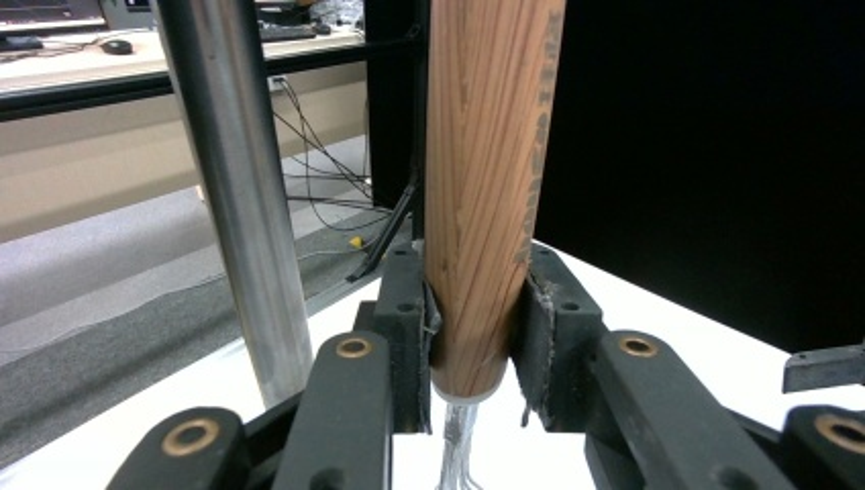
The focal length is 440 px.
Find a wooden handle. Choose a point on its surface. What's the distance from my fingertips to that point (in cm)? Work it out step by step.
Where the fingertips would meet: at (470, 274), depth ≈ 11.4 cm
Wooden handle: at (484, 184), depth ≈ 7.6 cm
Forward = object depth − fingertip depth = 7.6 − 11.4 = -3.8 cm
Right of the fingertips ≈ -0.1 cm
Down from the fingertips ≈ -1.8 cm
Total distance = √(forward² + right² + down²) = √((-3.8)² + (-0.1)² + (-1.8)²) = 4.2 cm
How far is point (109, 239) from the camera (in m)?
1.93
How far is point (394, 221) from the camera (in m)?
1.67
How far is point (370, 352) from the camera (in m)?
0.07
